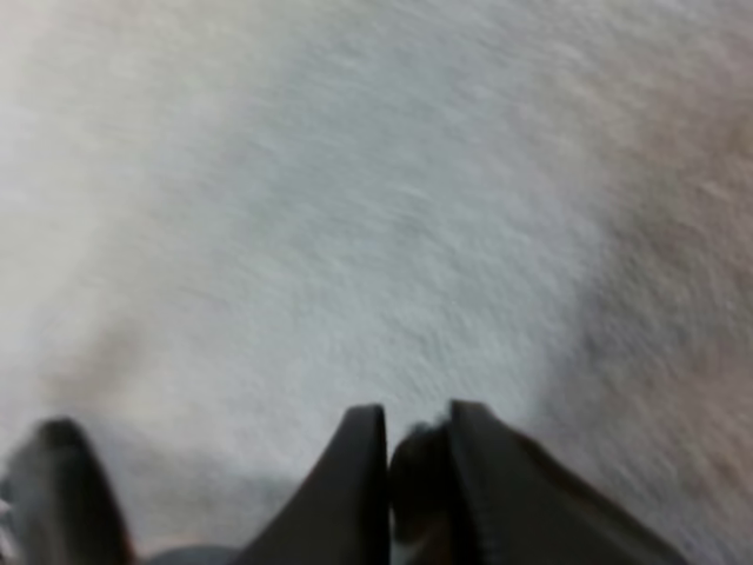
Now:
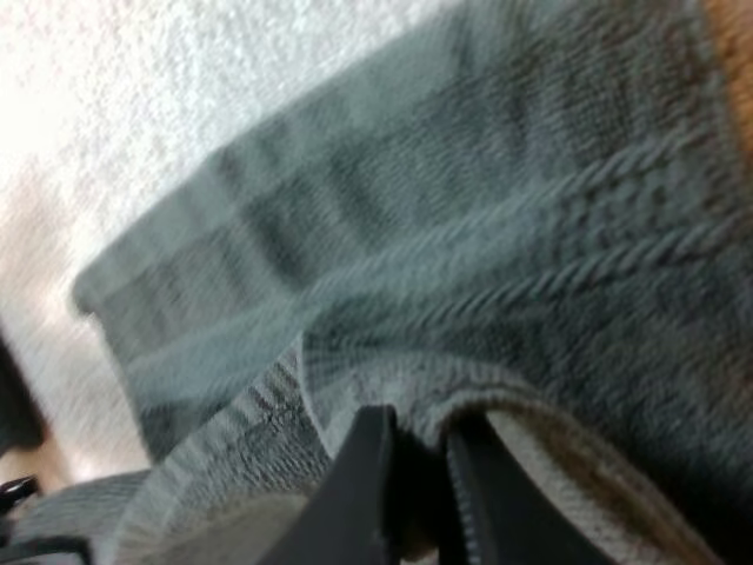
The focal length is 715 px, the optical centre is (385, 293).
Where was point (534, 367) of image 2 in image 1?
out of view
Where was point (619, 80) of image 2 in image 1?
out of view
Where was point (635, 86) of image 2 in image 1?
out of view
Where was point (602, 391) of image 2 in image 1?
out of view
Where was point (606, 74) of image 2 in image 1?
out of view
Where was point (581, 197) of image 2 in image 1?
out of view
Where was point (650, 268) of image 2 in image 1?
out of view
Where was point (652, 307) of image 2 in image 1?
out of view
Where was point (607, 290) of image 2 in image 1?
out of view
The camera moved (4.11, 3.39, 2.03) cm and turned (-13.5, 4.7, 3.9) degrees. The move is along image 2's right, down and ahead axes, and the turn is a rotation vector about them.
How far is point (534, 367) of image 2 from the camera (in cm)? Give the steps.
In image 1: out of view, so can't triangulate
Estimated depth ≈ 18.8 cm
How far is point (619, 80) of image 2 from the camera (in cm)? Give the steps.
In image 1: out of view, so can't triangulate
Estimated depth ≈ 16.1 cm
